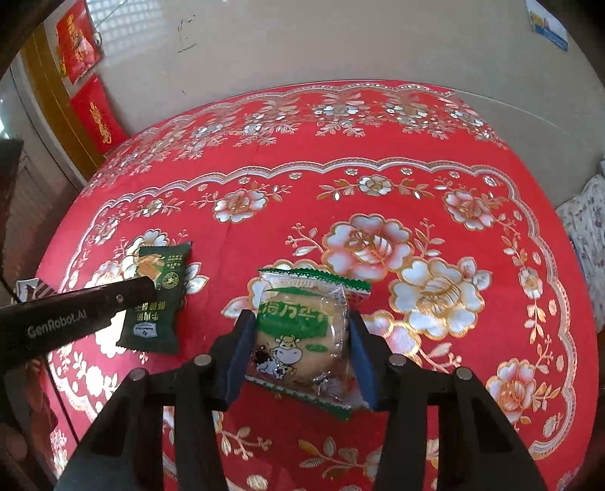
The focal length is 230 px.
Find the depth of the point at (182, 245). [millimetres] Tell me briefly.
Measured from the camera, the point at (182, 245) is 181 mm away.
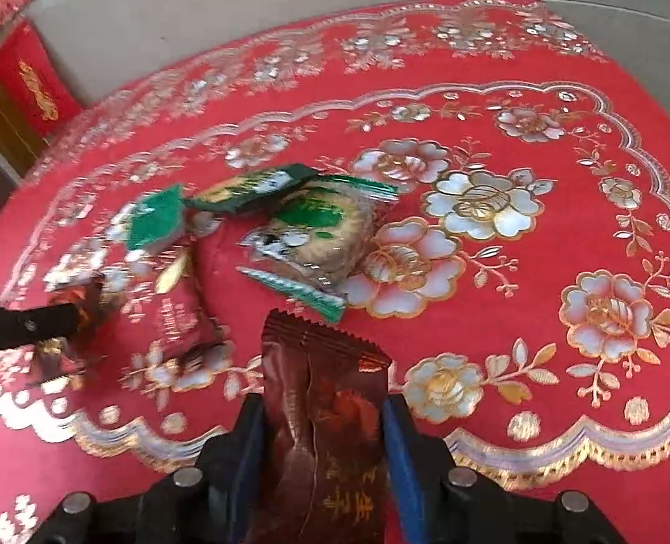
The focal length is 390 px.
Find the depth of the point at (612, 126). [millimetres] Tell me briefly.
Measured from the camera, the point at (612, 126) is 207 mm away.
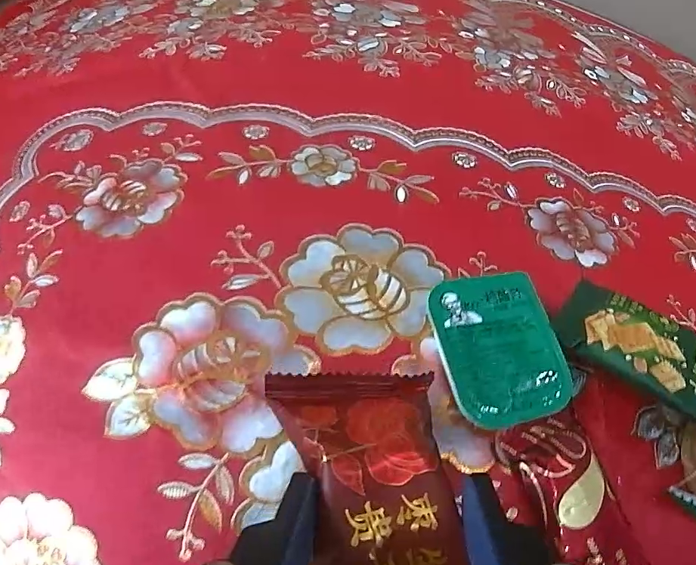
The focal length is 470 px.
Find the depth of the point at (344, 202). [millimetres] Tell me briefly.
Measured from the camera, the point at (344, 202) is 193 mm away.
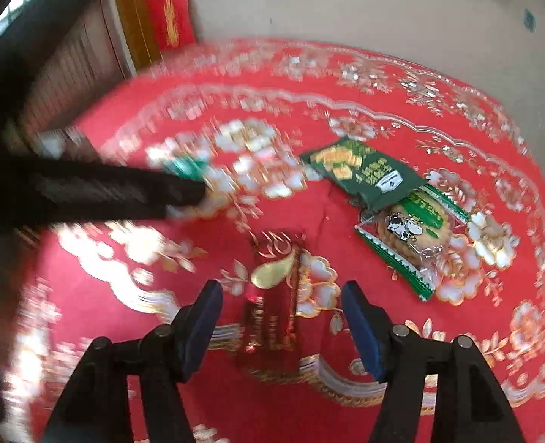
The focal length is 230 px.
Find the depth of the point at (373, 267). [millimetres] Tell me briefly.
Measured from the camera, the point at (373, 267) is 136 mm away.
